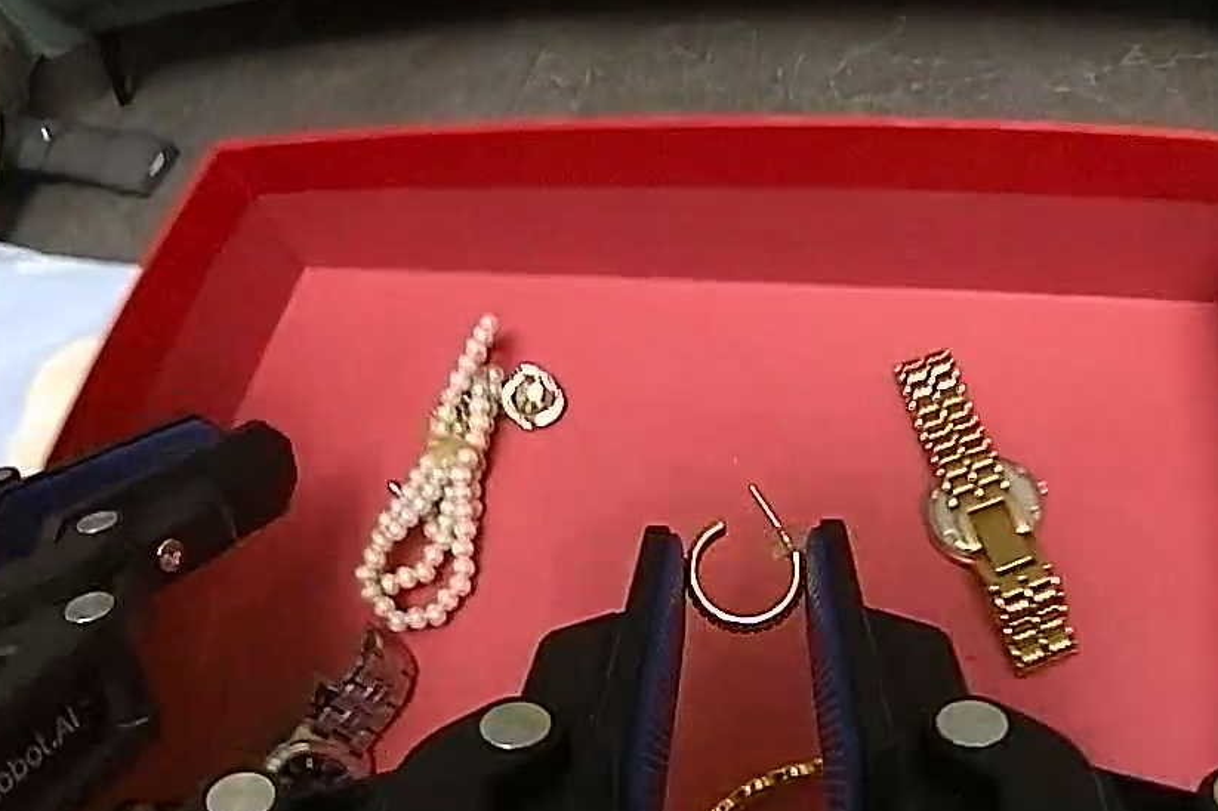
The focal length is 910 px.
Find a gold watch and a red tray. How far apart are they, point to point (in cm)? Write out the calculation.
Gold watch: pixel (981, 505), depth: about 15.9 cm
Red tray: pixel (727, 292), depth: about 20.4 cm
Offset in the image plane: about 6.1 cm
Depth offset = 20.4 - 15.9 = 4.5 cm
Straight-line distance = sqrt(offset in the image plane^2 + depth offset^2) = sqrt(6.1^2 + 4.5^2) = 7.6 cm
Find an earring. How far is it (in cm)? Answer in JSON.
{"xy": [727, 619], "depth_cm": 16.0}
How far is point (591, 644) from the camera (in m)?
0.092
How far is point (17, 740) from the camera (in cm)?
6.8
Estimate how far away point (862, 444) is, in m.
0.178
